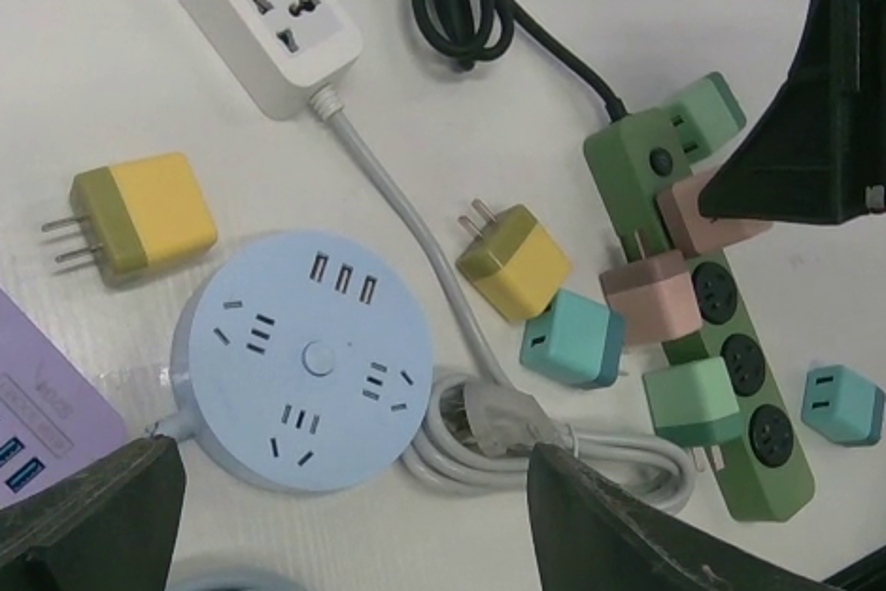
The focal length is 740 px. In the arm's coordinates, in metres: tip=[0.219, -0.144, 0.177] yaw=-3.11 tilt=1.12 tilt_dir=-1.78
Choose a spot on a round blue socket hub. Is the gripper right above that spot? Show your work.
Round blue socket hub: pixel (303, 363)
Spot straight below the gripper: (179, 474)
Gap right in the image ≈ 0.041 m
Gap up in the image ≈ 0.045 m
Image right, in the arm's axes = (cos(yaw), sin(yaw)) = (cos(-3.11), sin(-3.11)) = (-1.000, -0.032)
Image up, in the arm's axes = (-sin(yaw), cos(yaw)) = (0.032, -1.000)
Move = gap right * image right + gap up * image up = 0.041 * (-1.000, -0.032) + 0.045 * (0.032, -1.000) = (-0.040, -0.046) m
Target = tip + move = (0.219, -0.144) + (-0.040, -0.046) = (0.179, -0.190) m
Length of the move = sqrt((-0.040)^2 + (-0.046)^2) = 0.061 m
Lined up (within 0.02 m)? 0.061 >= 0.02, so no
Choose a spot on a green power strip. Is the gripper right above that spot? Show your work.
Green power strip: pixel (635, 157)
Spot straight below the gripper: (179, 474)
Gap right in the image ≈ 0.232 m
Gap up in the image ≈ 0.178 m
Image right, in the arm's axes = (cos(yaw), sin(yaw)) = (cos(-3.11), sin(-3.11)) = (-1.000, -0.032)
Image up, in the arm's axes = (-sin(yaw), cos(yaw)) = (0.032, -1.000)
Move = gap right * image right + gap up * image up = 0.232 * (-1.000, -0.032) + 0.178 * (0.032, -1.000) = (-0.226, -0.185) m
Target = tip + move = (0.219, -0.144) + (-0.226, -0.185) = (-0.007, -0.329) m
Length of the move = sqrt((-0.226)^2 + (-0.185)^2) = 0.292 m
Lined up (within 0.02 m)? 0.292 >= 0.02, so no
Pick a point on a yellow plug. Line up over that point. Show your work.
Yellow plug: pixel (512, 261)
Spot straight below the gripper: (179, 474)
Gap right in the image ≈ 0.148 m
Gap up in the image ≈ 0.105 m
Image right, in the arm's axes = (cos(yaw), sin(yaw)) = (cos(-3.11), sin(-3.11)) = (-1.000, -0.032)
Image up, in the arm's axes = (-sin(yaw), cos(yaw)) = (0.032, -1.000)
Move = gap right * image right + gap up * image up = 0.148 * (-1.000, -0.032) + 0.105 * (0.032, -1.000) = (-0.145, -0.110) m
Target = tip + move = (0.219, -0.144) + (-0.145, -0.110) = (0.074, -0.254) m
Length of the move = sqrt((-0.145)^2 + (-0.110)^2) = 0.182 m
Already lined up (within 0.02 m)? 0.182 >= 0.02, so no
